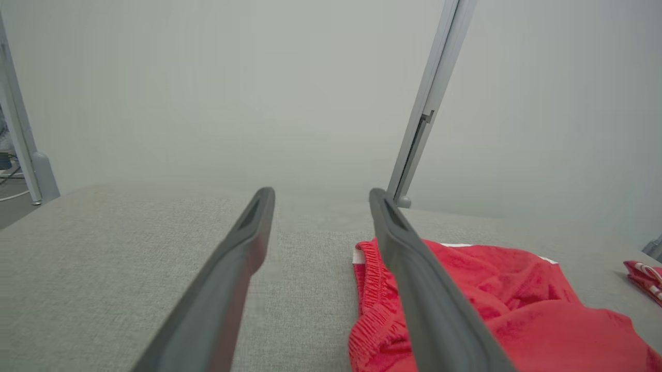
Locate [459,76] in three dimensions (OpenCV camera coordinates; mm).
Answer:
(322, -251, 625)

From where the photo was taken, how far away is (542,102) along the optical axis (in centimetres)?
65.2

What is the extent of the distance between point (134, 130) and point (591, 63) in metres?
1.197

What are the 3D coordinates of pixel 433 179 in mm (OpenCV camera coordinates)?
(304, 7, 750)

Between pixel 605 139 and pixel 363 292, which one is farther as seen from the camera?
pixel 605 139

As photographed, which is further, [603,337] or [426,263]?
[603,337]

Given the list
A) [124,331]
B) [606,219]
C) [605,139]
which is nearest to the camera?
[124,331]

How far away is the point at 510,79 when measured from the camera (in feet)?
2.061

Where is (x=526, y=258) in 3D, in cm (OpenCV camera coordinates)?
(23.5, 9.8, 29.6)

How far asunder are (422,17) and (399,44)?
74mm

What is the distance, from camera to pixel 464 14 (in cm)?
56.5

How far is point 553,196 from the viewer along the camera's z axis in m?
0.777

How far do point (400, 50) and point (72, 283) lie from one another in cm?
67.6

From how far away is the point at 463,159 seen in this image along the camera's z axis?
0.722m

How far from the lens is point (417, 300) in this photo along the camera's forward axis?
0.206 ft

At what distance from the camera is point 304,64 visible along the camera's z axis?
59.7 centimetres

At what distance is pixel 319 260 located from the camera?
0.296 m

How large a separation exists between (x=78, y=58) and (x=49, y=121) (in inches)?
8.16

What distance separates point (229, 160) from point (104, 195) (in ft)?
1.123

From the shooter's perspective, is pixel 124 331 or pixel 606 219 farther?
pixel 606 219

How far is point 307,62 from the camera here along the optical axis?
594 mm

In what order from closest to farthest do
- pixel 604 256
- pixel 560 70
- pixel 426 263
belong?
pixel 426 263 < pixel 604 256 < pixel 560 70

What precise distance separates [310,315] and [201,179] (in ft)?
1.988
